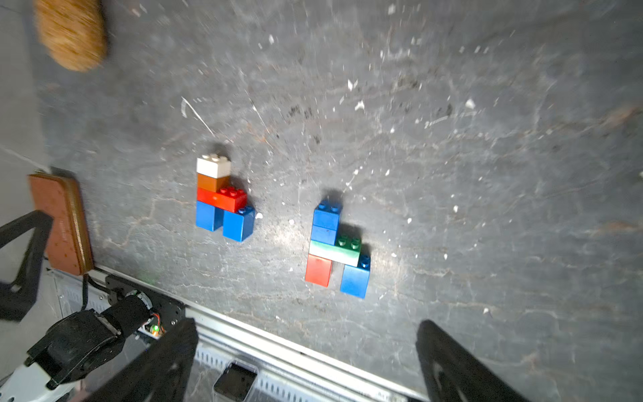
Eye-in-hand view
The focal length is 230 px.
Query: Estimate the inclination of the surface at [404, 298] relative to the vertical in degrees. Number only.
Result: 90
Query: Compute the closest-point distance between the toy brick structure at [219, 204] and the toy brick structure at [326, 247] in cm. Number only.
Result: 9
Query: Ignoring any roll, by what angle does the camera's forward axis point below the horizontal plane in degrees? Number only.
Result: 70
